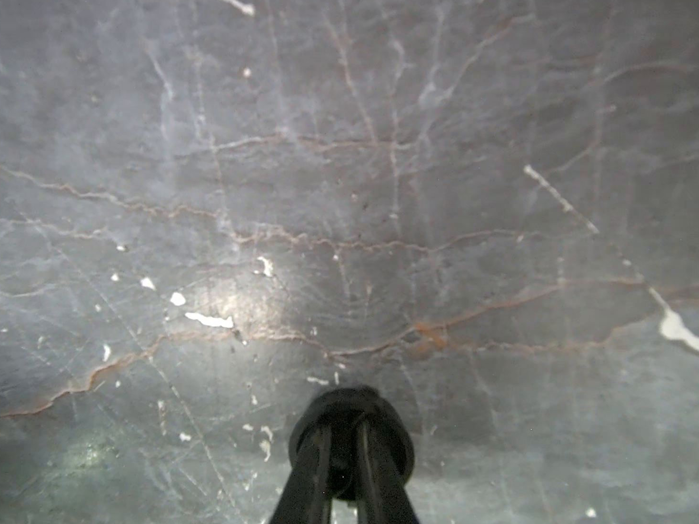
the surface at (222, 26) to the surface at (23, 218) straight line = 0.073 m
viewer distance to the surface at (109, 292) = 0.090 m
distance the surface at (581, 432) to the surface at (580, 90) = 0.086 m
depth of the surface at (501, 179) = 0.076 m
depth of the surface at (581, 432) = 0.094 m
the surface at (448, 454) vs the surface at (580, 90) farther = The surface at (448, 454)
the surface at (222, 26) camera range = 0.070 m
